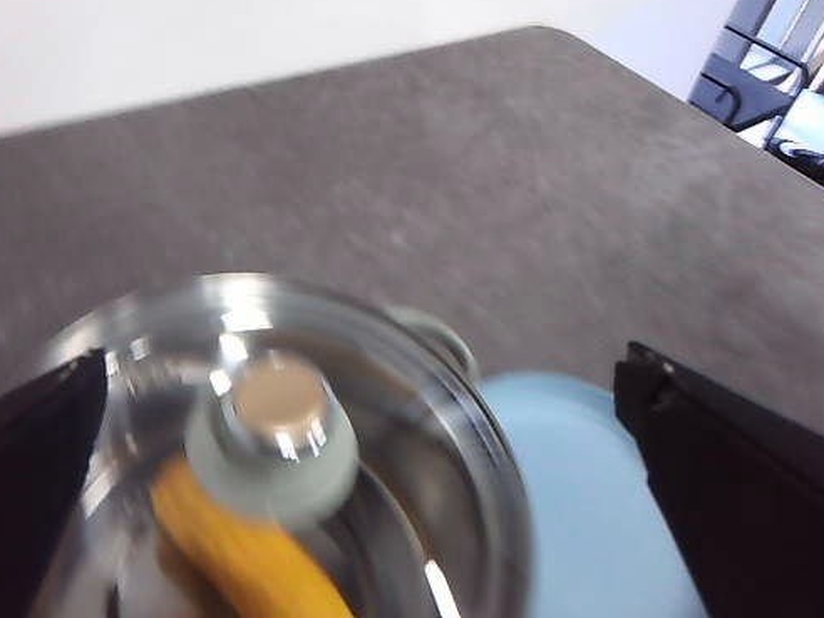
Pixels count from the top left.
<question>How far ahead, along the approach direction, is the corn at pixel 236,551 from the gripper fingers? (in millimeters)</question>
<answer>171</answer>
<question>Up or down from the gripper's aim in the wrist cam: how far to the corn at pixel 236,551? (in millimeters) Positive means up.</question>
<answer>-206</answer>
<question>I'm aiming for the corn at pixel 236,551: left or right from here?</question>
<answer>left</answer>
